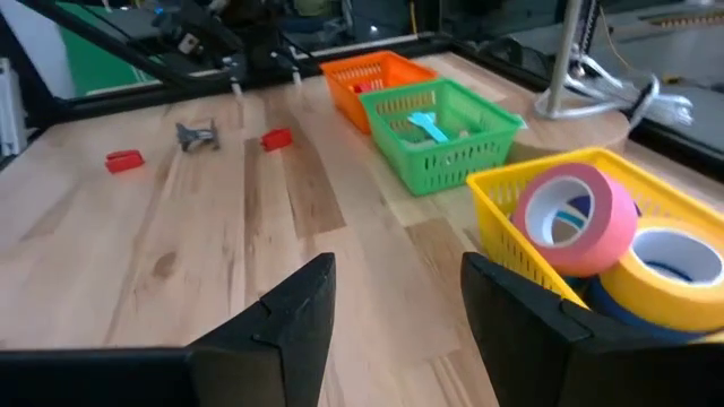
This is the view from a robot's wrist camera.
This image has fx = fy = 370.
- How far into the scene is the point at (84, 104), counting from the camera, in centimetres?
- 62.4 centimetres
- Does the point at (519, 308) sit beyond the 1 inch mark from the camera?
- yes
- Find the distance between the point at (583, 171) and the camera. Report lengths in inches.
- 8.0 inches
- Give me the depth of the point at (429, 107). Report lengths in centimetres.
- 44.1 centimetres
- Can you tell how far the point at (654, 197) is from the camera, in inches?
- 9.2 inches
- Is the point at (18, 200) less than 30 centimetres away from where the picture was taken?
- no
